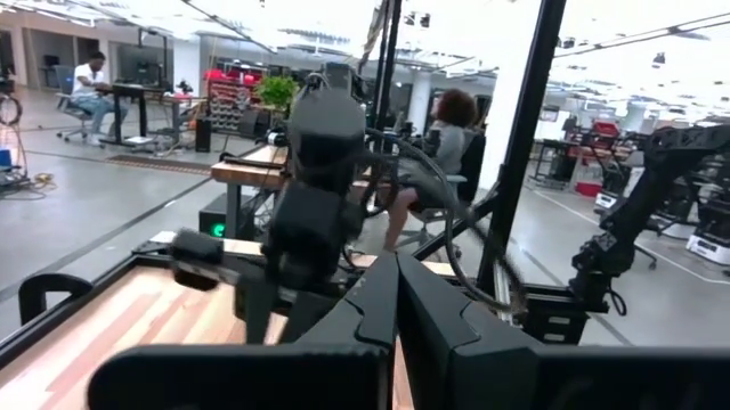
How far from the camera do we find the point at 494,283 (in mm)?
767

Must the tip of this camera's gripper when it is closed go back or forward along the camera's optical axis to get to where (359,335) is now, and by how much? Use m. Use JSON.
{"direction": "back", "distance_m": 0.050}

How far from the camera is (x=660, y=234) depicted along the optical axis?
16.576 feet

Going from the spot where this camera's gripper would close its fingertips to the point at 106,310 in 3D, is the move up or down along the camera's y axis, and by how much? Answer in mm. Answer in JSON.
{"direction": "down", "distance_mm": 147}

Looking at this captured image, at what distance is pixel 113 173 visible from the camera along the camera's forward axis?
422.7 centimetres

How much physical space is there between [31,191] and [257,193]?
2879 mm

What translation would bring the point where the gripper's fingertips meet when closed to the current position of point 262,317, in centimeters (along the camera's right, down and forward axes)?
(-9.6, 7.0, 19.3)

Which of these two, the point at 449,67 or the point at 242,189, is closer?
the point at 242,189

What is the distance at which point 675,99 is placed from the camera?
4766 mm

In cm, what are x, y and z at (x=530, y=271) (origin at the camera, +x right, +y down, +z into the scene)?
(136.1, 52.4, 307.0)

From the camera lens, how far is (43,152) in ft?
15.037

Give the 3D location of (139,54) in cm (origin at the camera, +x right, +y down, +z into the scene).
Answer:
(-316.1, -214.9, 506.3)

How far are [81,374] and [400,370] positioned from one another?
1.414 ft

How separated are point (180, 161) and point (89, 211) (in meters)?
2.117

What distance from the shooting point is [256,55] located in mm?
5304

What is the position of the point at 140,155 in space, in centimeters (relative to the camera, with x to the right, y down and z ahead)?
(-312.2, -73.7, 503.8)

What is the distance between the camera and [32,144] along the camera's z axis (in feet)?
15.906

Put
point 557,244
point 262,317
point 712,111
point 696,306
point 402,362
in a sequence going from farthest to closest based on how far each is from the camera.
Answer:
point 712,111 > point 557,244 > point 696,306 > point 402,362 > point 262,317

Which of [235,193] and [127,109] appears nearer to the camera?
[235,193]

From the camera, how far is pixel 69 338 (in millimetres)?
526

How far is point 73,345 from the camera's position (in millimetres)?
515

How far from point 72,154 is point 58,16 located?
2099 millimetres

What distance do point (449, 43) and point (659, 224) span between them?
3.767 meters

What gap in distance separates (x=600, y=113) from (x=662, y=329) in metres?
3.479

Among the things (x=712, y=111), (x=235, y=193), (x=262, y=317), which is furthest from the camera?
(x=712, y=111)

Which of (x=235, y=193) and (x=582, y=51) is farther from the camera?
(x=582, y=51)

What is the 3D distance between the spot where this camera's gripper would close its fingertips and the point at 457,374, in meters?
0.053
